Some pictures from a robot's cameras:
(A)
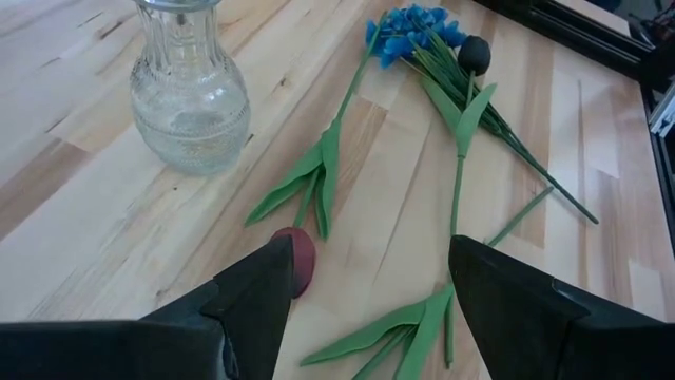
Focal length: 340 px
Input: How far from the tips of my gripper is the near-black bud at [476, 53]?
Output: Roughly 335 mm.
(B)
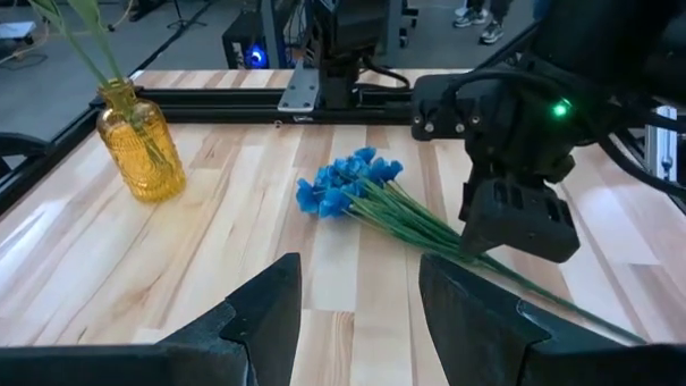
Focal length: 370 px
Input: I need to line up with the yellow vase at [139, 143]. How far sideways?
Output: Probably 203 mm to the left.
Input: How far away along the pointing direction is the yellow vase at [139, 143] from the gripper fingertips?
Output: It's 278 mm.
